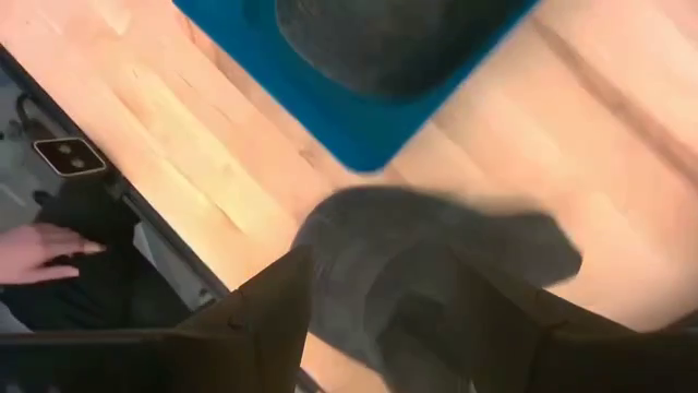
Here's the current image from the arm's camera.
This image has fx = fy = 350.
depth of point column 385, row 318 ... 29 centimeters
point column 654, row 213 distance from lens ... 24 centimeters
lens-to-point column 401, row 147 distance ... 25 centimeters
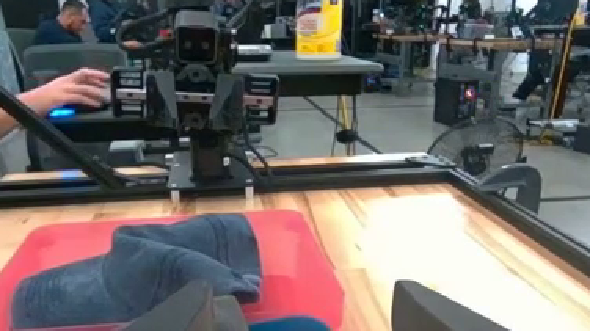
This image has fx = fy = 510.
depth of point column 589, row 132 ... 405 centimeters
point column 396, row 14 distance from lens ... 528 centimeters
lens-to-point column 543, row 294 distance ... 48 centimeters
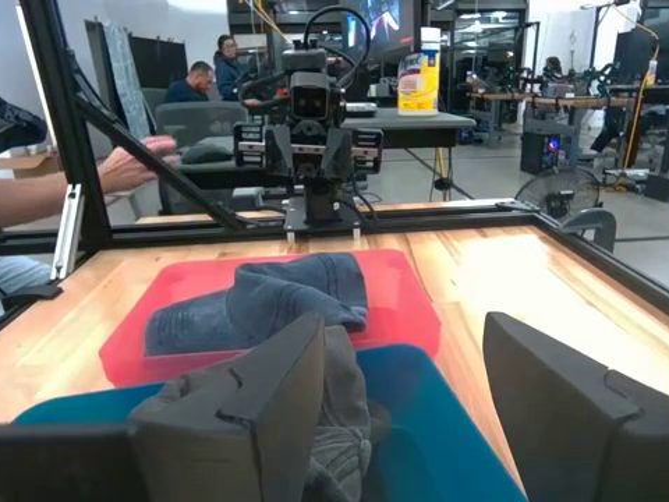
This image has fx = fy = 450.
depth of point column 106, row 226 ... 72 centimeters
point column 540, row 191 distance from lens ... 315 centimeters
lens-to-point column 363, row 361 distance ... 31 centimeters
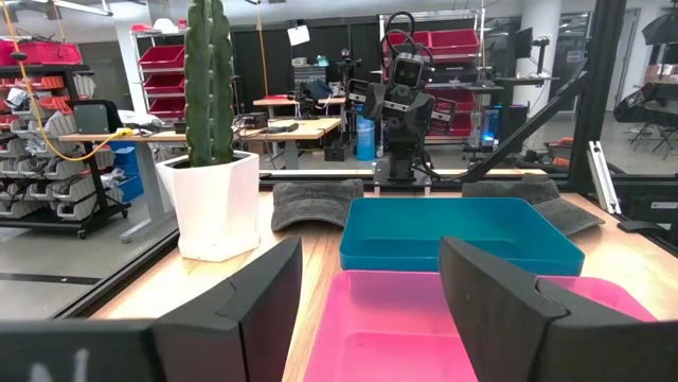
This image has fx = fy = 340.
depth of point column 172, row 142 ... 232 centimeters
point column 507, row 53 distance from lens ... 351 centimeters
lens-to-point column 325, row 88 distance ... 344 centimeters
